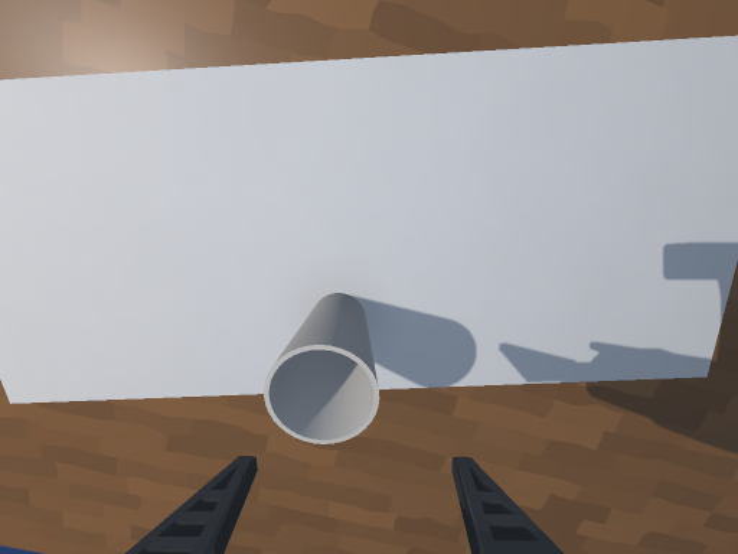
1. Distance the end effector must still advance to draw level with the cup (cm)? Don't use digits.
fourteen centimetres
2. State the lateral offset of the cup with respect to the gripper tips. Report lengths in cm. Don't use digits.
left by three centimetres
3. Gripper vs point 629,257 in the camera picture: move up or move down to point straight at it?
up
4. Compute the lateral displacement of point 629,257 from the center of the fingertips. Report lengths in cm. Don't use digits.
right by twenty-two centimetres
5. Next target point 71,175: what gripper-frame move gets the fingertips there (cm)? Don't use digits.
left by twenty-four centimetres, then up by nine centimetres, then forward by nineteen centimetres
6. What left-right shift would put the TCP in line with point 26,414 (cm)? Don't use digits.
left by thirty-four centimetres
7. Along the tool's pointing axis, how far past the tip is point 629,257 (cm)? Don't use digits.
twenty centimetres
